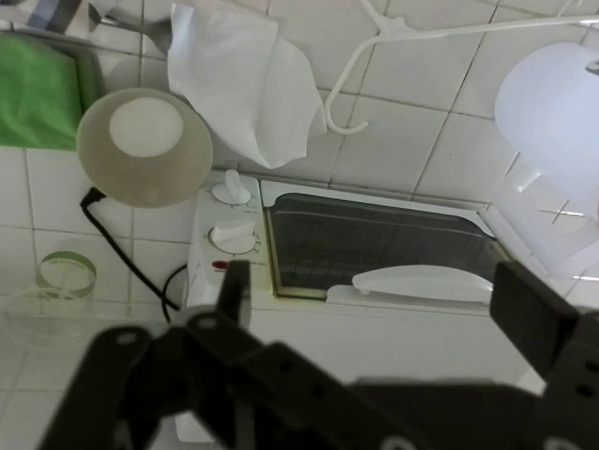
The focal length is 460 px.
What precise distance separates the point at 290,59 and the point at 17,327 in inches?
18.81

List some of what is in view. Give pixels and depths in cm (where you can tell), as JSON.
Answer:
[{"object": "white toaster oven", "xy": [379, 244], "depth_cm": 46.2}, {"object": "box", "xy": [57, 12]}]

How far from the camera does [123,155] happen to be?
0.469 meters

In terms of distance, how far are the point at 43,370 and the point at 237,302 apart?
0.529 metres

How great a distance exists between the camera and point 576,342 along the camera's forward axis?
0.335ft

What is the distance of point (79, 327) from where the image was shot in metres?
0.599

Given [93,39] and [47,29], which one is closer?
[47,29]

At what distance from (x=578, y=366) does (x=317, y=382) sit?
5.3 cm

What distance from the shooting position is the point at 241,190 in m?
0.453

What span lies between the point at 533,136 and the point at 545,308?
1.296 feet

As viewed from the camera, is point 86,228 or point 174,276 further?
point 174,276

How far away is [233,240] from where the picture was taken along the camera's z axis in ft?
1.293

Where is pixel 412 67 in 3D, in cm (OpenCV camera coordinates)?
(11.7, -16.4, 48.0)

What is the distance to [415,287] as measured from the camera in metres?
0.380

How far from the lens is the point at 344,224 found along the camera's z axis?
0.478 metres

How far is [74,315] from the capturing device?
593mm

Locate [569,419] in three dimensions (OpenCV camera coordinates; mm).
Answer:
(44, 32, 76)

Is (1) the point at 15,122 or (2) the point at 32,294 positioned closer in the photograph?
(1) the point at 15,122
